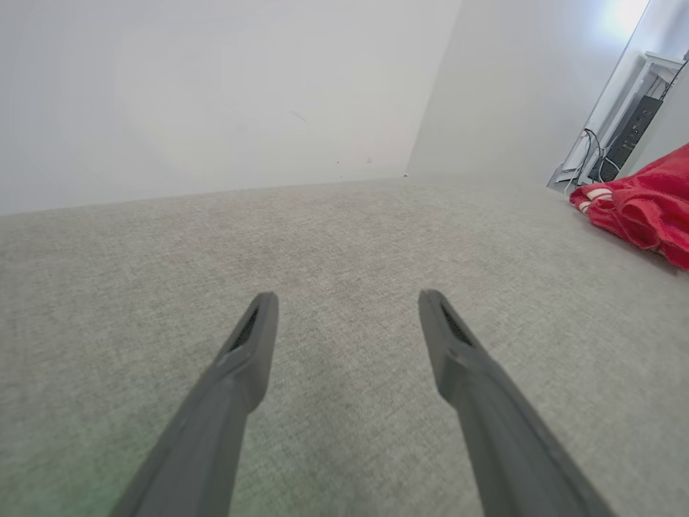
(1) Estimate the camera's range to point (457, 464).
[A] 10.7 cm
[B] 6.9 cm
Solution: A
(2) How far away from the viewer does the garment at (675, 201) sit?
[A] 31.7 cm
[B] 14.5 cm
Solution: A
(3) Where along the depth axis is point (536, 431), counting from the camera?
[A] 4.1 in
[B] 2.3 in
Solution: B
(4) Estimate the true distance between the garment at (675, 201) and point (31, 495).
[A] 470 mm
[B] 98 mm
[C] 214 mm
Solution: A
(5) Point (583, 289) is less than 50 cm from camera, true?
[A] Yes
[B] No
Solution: A
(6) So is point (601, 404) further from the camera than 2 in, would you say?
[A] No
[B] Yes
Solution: B
